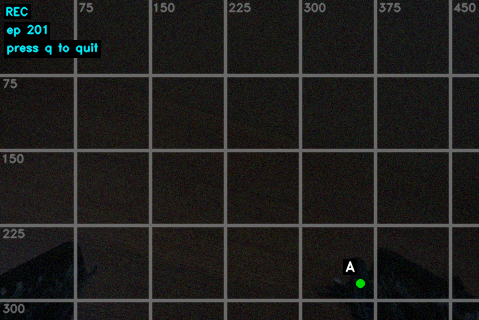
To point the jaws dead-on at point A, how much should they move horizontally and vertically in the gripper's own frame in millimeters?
131 millimeters right and 179 millimeters down.

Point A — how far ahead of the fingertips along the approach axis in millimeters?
Around 144 millimeters to go.

